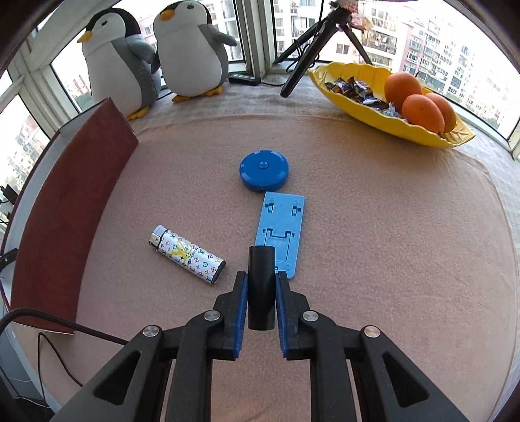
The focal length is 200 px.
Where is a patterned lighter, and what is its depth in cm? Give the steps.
Pixel: (187, 254)
Endpoints: (179, 265), (192, 242)
Size in the image = sqrt((192 - 179)**2 + (265 - 242)**2) = 26 px
True size ~ 2.3 cm
Depth = focal length * true size / size in the image = 200 * 2.3 / 26 = 17.7 cm
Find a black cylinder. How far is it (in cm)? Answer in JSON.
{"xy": [261, 279], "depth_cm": 11.3}
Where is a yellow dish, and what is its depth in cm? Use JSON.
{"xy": [390, 107], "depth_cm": 20.8}
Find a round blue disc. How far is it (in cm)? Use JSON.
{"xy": [264, 169], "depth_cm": 19.3}
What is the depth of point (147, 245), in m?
0.18
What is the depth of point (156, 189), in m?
0.22
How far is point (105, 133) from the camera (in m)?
0.19
